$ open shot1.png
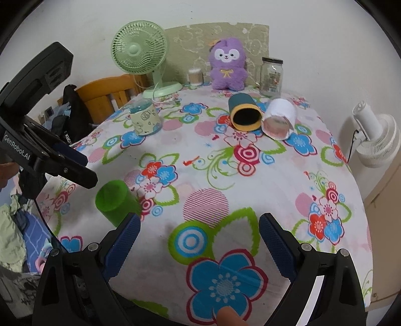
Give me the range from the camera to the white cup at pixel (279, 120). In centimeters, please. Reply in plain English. Seen from the camera, the white cup at pixel (279, 120) lies at a depth of 24.3 centimetres.
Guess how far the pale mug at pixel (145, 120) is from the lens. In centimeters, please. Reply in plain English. The camera sees the pale mug at pixel (145, 120) at a depth of 29.7 centimetres.
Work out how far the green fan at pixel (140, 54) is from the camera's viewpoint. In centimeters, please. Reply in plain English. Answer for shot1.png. The green fan at pixel (140, 54) lies at roughly 36.6 centimetres from the camera.
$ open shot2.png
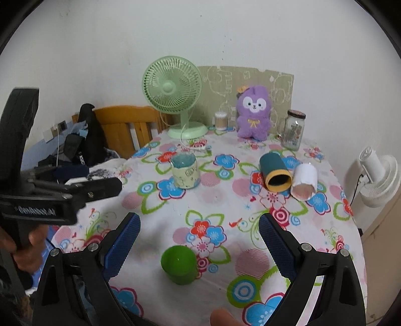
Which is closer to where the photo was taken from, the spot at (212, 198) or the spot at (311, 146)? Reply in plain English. Between the spot at (212, 198) and the spot at (311, 146), the one closer to the camera is the spot at (212, 198).
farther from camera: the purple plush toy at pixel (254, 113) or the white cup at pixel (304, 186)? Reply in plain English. Of the pair the purple plush toy at pixel (254, 113) and the white cup at pixel (304, 186), the one farther out is the purple plush toy.
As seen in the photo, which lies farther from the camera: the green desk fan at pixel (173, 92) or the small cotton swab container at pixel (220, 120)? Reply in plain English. For the green desk fan at pixel (173, 92) versus the small cotton swab container at pixel (220, 120), the deeper object is the small cotton swab container.
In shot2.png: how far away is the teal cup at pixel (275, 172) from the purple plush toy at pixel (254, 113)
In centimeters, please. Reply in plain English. Measured point to point, the purple plush toy at pixel (254, 113) and the teal cup at pixel (275, 172) are 30.0 centimetres apart.
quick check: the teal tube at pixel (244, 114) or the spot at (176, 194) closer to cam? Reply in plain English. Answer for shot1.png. Of the two, the teal tube at pixel (244, 114) and the spot at (176, 194), the one nearest the camera is the spot at (176, 194).
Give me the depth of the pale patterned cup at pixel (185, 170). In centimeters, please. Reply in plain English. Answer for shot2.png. The pale patterned cup at pixel (185, 170) appears at a camera distance of 32.6 centimetres.
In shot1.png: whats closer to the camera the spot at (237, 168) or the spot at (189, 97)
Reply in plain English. Looking at the spot at (237, 168) and the spot at (189, 97), what sits nearer the lens is the spot at (237, 168).
